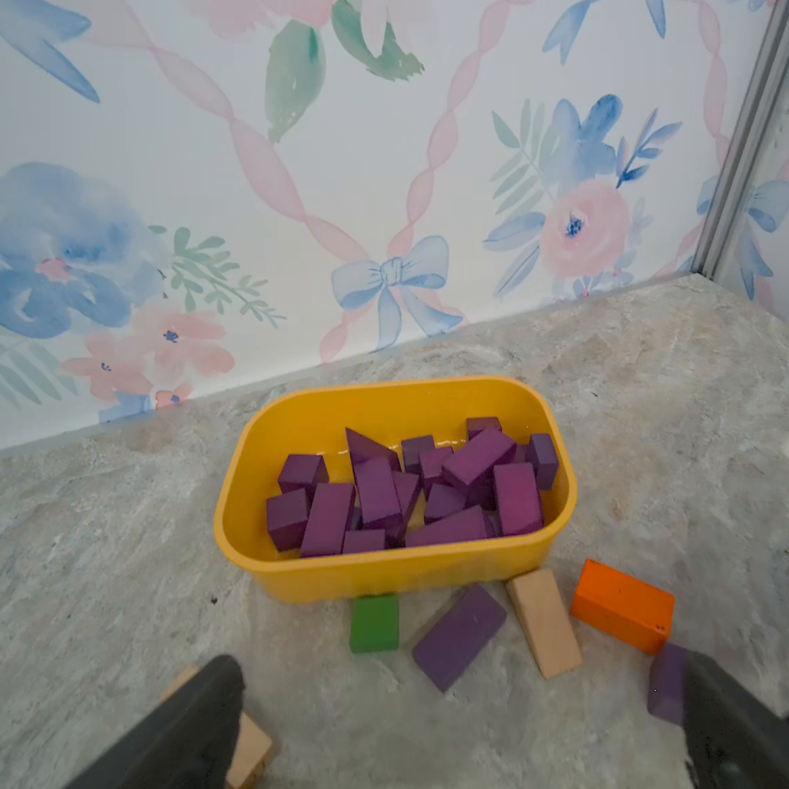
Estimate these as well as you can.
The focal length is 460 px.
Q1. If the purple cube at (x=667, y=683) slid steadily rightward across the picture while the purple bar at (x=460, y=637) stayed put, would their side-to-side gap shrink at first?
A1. no

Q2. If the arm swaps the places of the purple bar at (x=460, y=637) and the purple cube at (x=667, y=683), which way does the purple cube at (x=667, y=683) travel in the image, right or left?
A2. left

